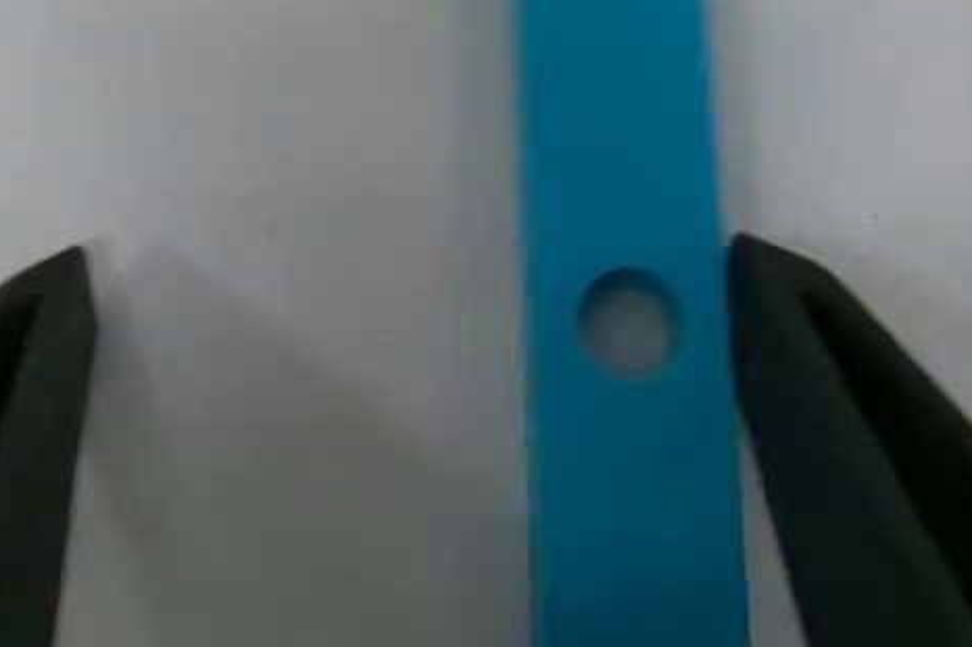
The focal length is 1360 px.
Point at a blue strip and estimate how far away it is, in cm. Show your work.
Position in the image: (635, 495)
Opposite edges: (527, 381), (733, 370)
Size in pixels = sqrt((733 - 527)**2 + (381 - 370)**2) = 206 px
True size ~ 1.8 cm
Distance from the camera = focal length * true size / size in pixels = 1360 * 1.8 / 206 = 11.9 cm
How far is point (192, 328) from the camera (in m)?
0.129
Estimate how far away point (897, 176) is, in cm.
13.1
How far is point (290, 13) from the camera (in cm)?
13.5
